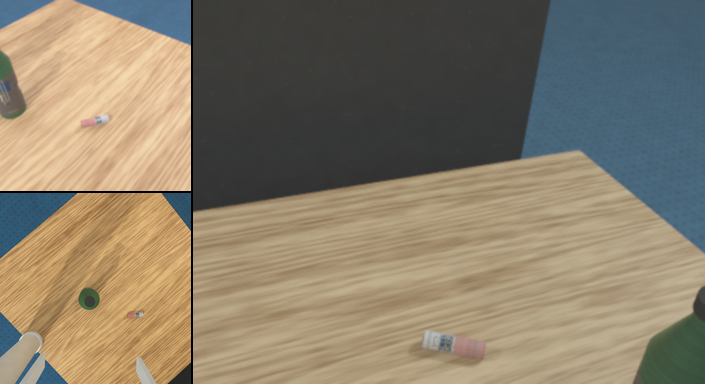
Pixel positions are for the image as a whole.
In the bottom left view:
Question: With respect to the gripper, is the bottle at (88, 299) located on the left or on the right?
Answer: left

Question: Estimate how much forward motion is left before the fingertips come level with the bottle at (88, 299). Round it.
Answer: 29 centimetres

